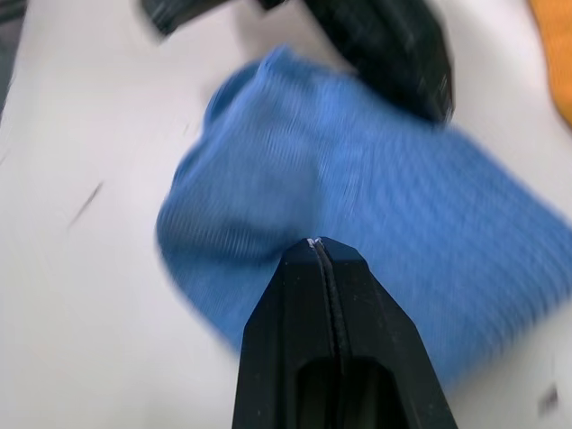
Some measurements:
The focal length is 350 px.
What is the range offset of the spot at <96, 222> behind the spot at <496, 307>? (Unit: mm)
37
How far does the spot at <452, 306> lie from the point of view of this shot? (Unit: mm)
86
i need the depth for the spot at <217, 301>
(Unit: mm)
88
